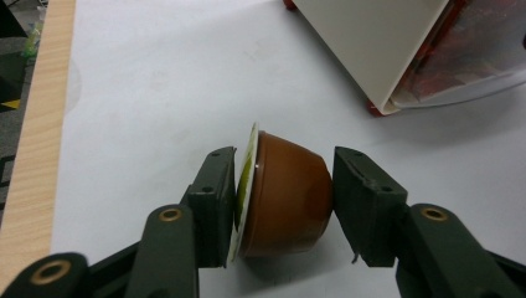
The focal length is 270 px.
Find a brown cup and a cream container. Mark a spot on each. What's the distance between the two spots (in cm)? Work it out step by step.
Brown cup: at (285, 196), depth ≈ 8.3 cm
Cream container: at (372, 50), depth ≈ 12.9 cm
Offset in the image plane ≈ 7.7 cm
Depth offset = 12.9 − 8.3 = 4.6 cm
Distance = √(offset in the image plane² + depth offset²) = √(7.7² + 4.6²) = 9.0 cm
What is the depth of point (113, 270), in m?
0.062
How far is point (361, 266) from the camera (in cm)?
11.6
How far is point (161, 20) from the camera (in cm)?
21.2
